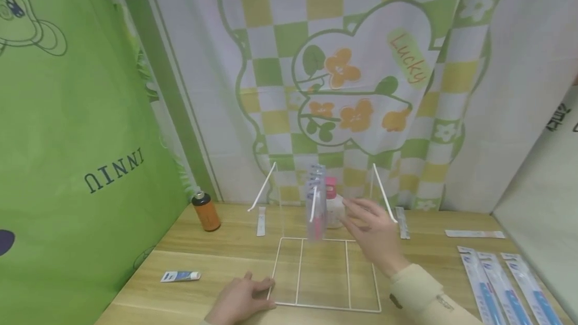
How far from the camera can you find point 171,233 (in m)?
0.814

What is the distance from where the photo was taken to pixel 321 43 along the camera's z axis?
1.802 ft

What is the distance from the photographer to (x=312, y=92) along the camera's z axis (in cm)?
61.2

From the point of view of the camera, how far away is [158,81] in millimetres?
695

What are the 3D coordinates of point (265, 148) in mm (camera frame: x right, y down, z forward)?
(-67, -46, 734)

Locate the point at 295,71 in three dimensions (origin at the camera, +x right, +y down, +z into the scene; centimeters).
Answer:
(1.5, -23.6, 59.2)

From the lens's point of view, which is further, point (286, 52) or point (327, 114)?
point (327, 114)

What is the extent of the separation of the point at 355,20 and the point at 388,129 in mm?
276

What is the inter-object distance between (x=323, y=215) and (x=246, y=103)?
37.2 centimetres

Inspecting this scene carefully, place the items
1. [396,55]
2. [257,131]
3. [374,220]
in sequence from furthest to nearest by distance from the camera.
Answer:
[257,131] > [396,55] > [374,220]

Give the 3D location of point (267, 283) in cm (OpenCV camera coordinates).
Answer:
(-5.3, 32.7, 60.5)

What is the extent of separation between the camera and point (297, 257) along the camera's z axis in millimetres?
681

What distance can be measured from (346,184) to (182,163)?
1.851 feet

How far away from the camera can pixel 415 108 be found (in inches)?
23.15

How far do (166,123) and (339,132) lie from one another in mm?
521

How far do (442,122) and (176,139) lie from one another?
0.759m

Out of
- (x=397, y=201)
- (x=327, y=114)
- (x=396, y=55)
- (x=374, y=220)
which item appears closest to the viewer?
(x=374, y=220)

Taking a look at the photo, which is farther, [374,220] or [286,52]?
[286,52]

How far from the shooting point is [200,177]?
0.888 meters

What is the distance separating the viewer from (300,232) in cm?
74.5

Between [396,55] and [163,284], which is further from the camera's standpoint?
[163,284]

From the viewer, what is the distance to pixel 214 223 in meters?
0.788

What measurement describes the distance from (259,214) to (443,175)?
0.581 meters
